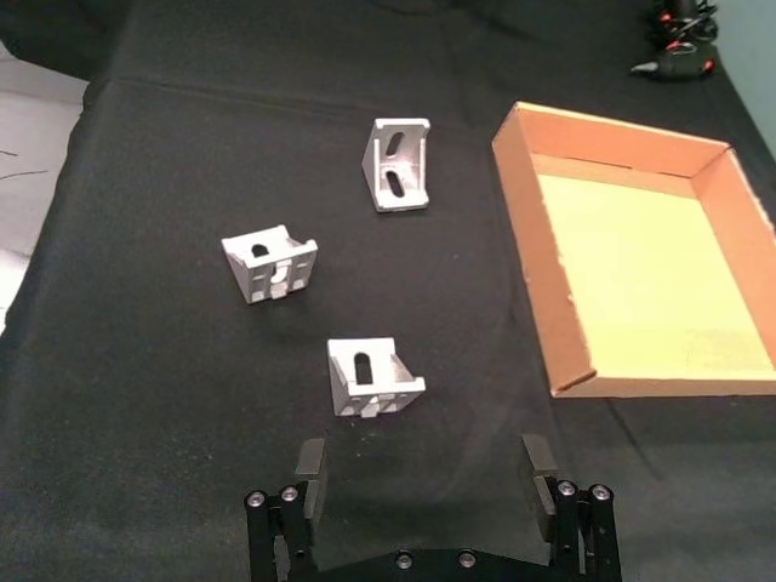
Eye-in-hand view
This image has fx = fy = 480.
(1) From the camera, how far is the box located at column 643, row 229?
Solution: 15 in
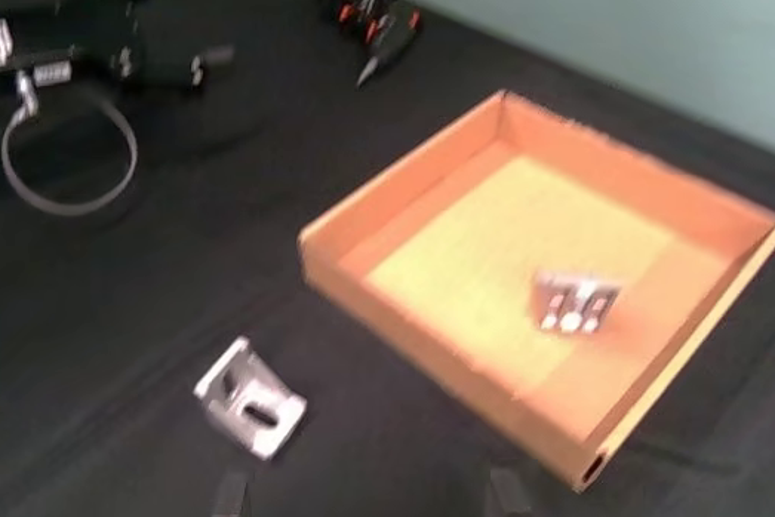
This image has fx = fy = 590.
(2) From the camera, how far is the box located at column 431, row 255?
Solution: 15 in
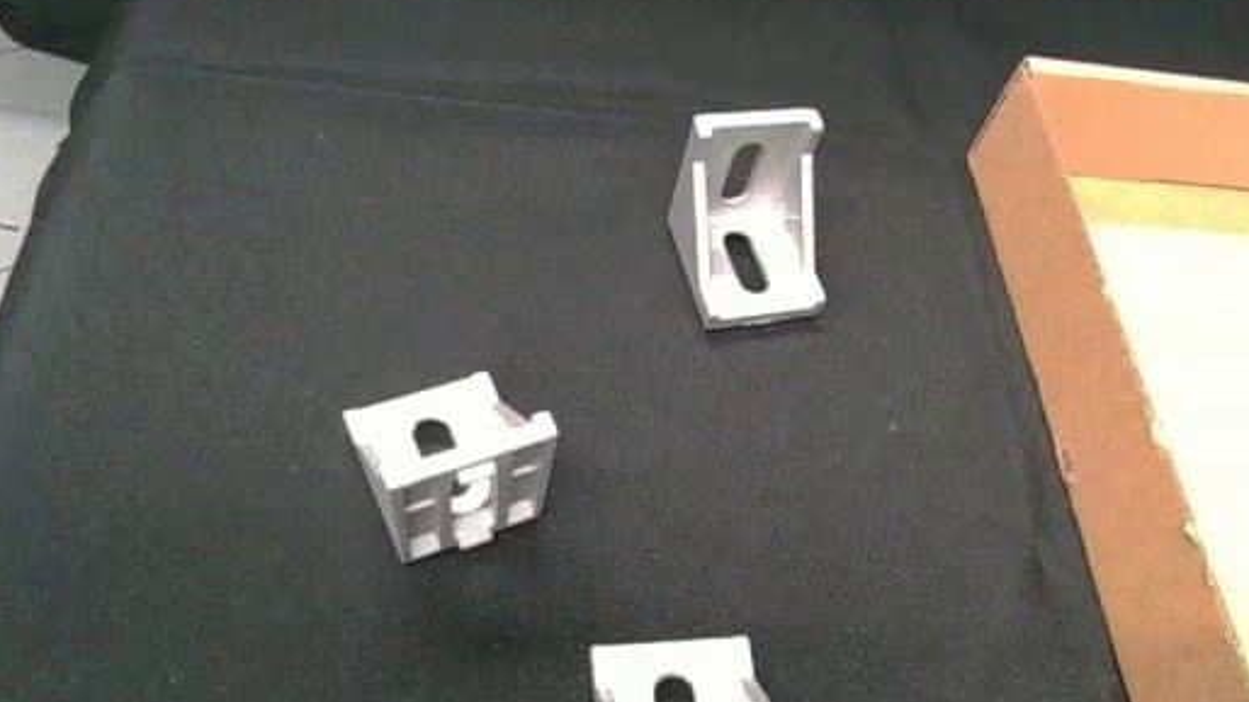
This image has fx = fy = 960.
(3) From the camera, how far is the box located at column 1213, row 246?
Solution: 13 in
